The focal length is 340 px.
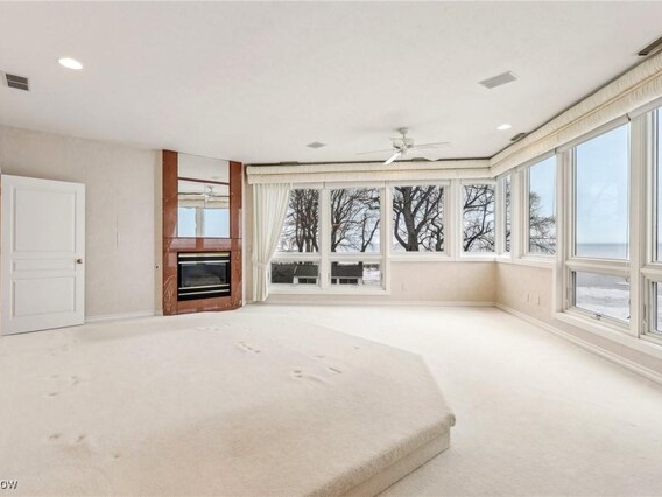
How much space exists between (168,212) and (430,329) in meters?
4.22

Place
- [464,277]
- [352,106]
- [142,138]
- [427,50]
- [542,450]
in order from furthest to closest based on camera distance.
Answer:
1. [464,277]
2. [142,138]
3. [352,106]
4. [427,50]
5. [542,450]

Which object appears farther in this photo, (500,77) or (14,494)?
(500,77)

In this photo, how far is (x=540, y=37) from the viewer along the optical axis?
2.41 m

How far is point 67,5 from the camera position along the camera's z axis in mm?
2061

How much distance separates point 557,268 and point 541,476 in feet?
10.4

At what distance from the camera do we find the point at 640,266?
299 centimetres

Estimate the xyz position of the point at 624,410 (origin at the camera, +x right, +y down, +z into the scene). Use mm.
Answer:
(1937, 1068, 2270)

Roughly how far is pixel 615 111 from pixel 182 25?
3.62 metres

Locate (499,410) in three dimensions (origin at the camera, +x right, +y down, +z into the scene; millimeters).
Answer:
(1114, 1069, 2259)

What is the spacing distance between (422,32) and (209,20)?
1.44 meters

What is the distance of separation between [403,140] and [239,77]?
2230 mm

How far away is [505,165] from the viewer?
5.18 metres

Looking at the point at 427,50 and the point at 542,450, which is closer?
the point at 542,450

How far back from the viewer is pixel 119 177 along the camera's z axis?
16.0 ft

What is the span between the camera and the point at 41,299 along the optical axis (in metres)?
4.16

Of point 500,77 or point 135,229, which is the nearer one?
point 500,77

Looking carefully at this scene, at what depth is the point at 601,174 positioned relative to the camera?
11.8 ft

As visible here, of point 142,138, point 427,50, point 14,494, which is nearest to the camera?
point 14,494

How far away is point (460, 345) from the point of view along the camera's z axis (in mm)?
3684

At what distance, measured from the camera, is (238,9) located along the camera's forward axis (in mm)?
2119

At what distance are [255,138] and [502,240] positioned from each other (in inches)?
175

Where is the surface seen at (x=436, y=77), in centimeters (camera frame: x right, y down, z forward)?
(92, -150, 298)
